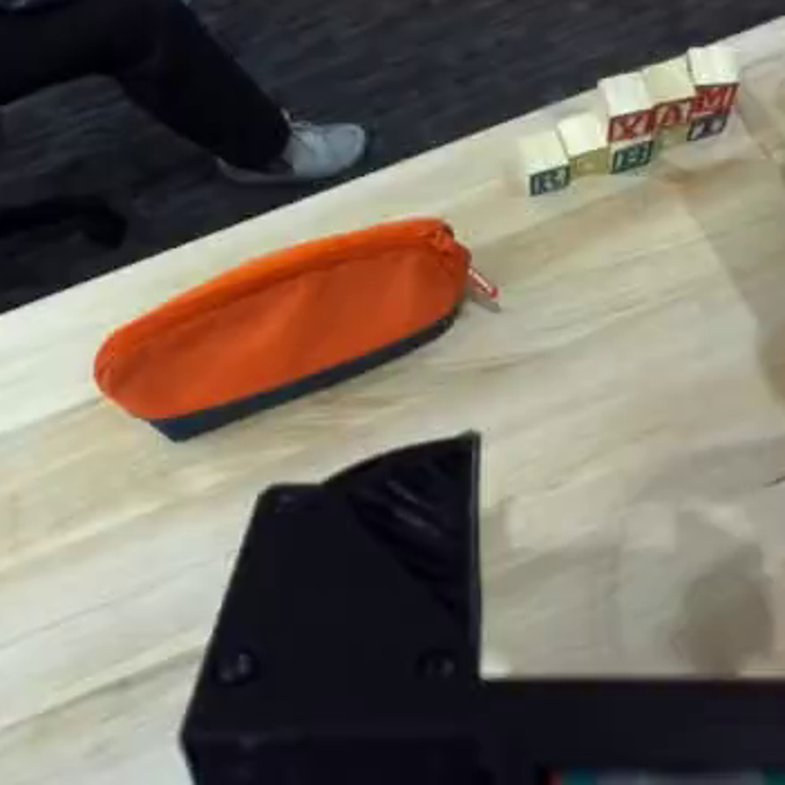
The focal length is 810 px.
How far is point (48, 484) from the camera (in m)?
0.534
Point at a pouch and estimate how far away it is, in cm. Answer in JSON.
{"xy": [291, 325], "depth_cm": 49.0}
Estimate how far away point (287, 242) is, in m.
0.582
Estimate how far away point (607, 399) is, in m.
0.534
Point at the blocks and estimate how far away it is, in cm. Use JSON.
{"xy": [636, 124], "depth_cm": 54.6}
